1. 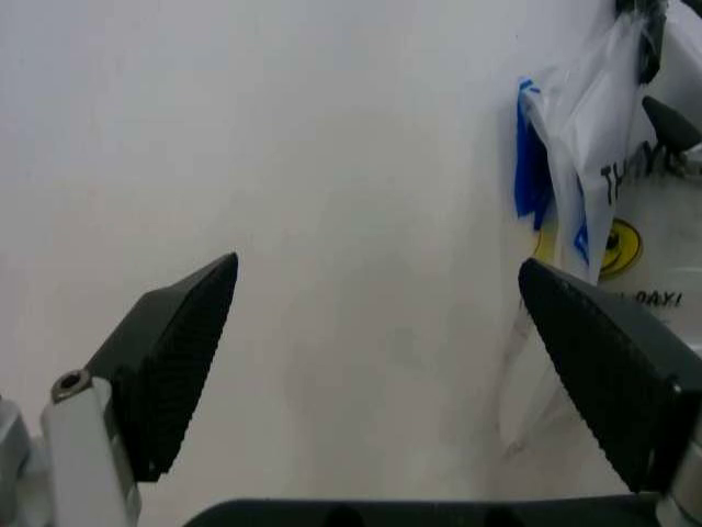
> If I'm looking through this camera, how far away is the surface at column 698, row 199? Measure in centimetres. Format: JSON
{"answer_cm": 42.8}
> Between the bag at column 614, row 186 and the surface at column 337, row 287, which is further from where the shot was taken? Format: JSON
{"answer": "surface at column 337, row 287"}
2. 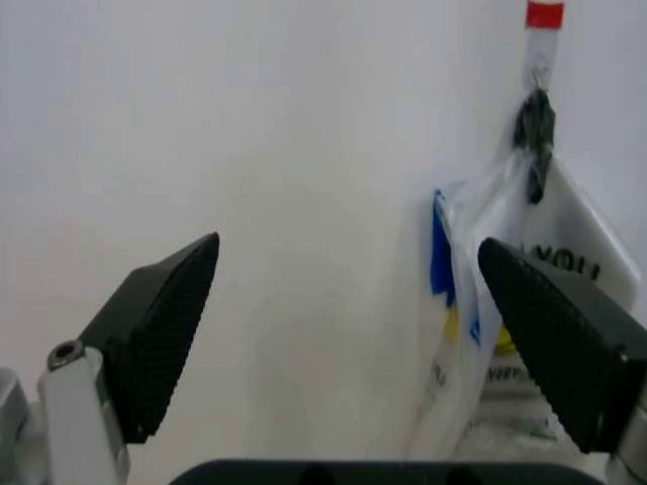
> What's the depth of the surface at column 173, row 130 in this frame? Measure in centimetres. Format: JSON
{"answer_cm": 43.1}
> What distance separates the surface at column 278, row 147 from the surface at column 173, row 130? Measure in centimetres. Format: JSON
{"answer_cm": 13.9}
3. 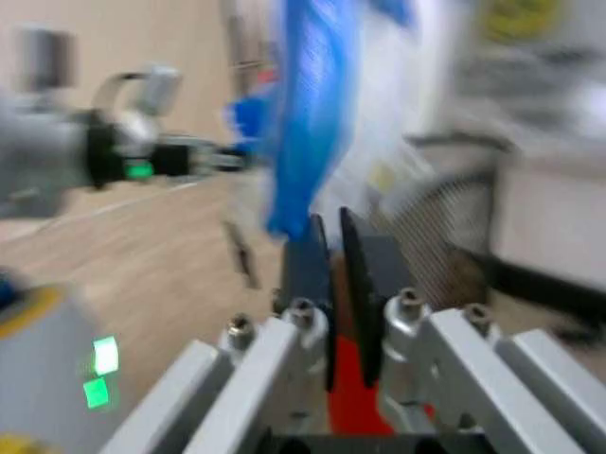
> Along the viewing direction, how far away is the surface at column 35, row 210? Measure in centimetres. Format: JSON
{"answer_cm": 32.7}
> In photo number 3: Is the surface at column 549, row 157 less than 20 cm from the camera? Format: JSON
{"answer": false}
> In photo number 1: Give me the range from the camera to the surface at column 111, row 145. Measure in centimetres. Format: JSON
{"answer_cm": 41.3}
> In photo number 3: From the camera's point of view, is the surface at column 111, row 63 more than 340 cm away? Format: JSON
{"answer": false}
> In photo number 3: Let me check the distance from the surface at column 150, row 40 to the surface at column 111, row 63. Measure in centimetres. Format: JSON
{"answer_cm": 27.4}
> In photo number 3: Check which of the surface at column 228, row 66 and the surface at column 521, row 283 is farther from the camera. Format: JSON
{"answer": "surface at column 228, row 66"}
